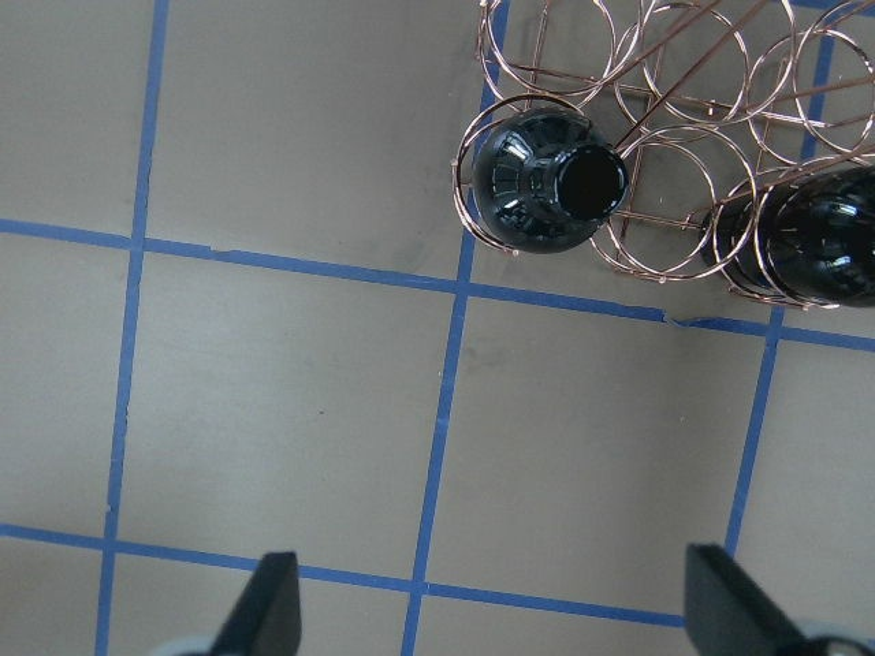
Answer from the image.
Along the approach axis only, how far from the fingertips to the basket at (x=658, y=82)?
~32.5 cm
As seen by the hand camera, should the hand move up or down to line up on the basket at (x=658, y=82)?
up
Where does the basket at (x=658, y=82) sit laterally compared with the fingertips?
right 14.5 cm
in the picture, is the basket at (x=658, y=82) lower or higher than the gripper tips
higher
